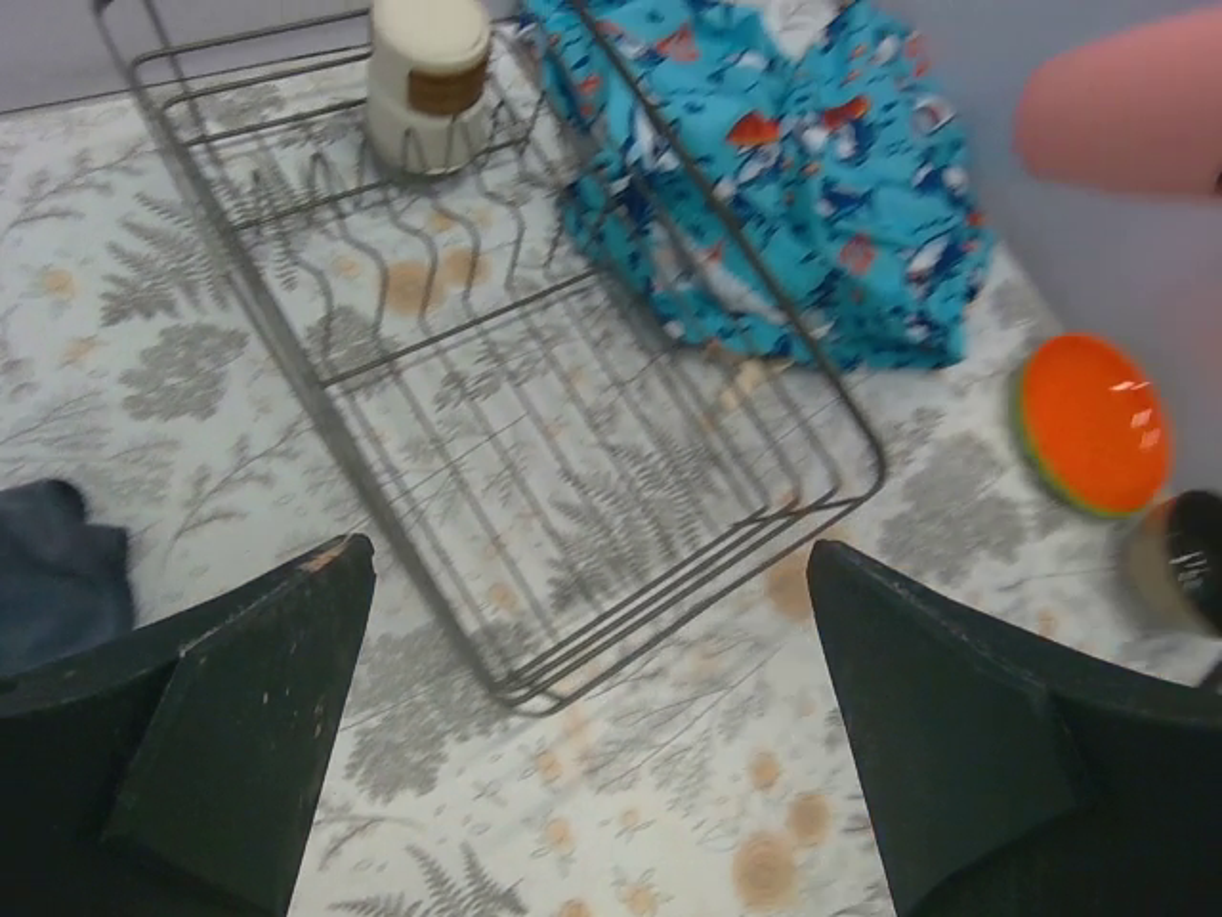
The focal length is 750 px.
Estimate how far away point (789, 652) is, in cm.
47.9
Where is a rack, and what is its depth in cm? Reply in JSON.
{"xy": [575, 478], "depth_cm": 47.1}
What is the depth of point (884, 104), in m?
0.64
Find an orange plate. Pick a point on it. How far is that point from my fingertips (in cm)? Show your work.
Where the fingertips would meet: pixel (589, 556), depth ≈ 14.9 cm
Orange plate: pixel (1096, 430), depth ≈ 61.0 cm
Forward = object depth - fingertip depth = 61.0 - 14.9 = 46.1 cm
Right of the fingertips ≈ 41.4 cm
Down from the fingertips ≈ -4.7 cm
Straight-line distance = sqrt(forward^2 + right^2 + down^2) = sqrt(46.1^2 + 41.4^2 + (-4.7)^2) = 62.1 cm
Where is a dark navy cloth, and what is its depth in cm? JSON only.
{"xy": [65, 593], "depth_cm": 35.5}
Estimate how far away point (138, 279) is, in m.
0.43
